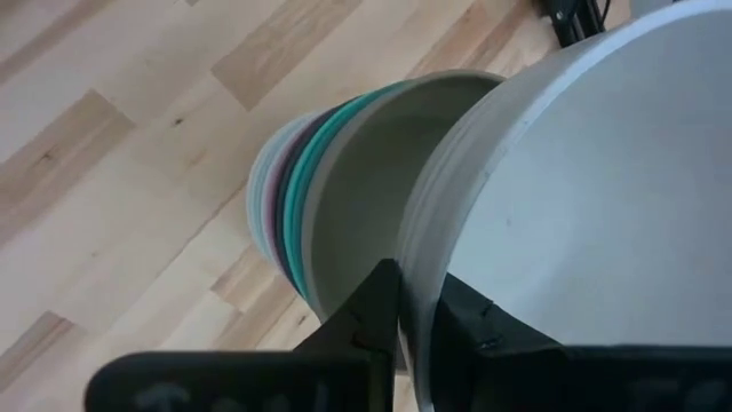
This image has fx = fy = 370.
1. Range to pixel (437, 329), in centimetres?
Approximately 7.5 cm.
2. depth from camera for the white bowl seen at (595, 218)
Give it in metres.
Approximately 0.144 m.
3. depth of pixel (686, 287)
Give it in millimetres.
Approximately 142 mm.
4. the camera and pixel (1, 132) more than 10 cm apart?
Yep.
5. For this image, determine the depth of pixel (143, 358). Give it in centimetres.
Approximately 3.5 cm.
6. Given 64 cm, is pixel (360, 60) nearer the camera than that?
Yep.
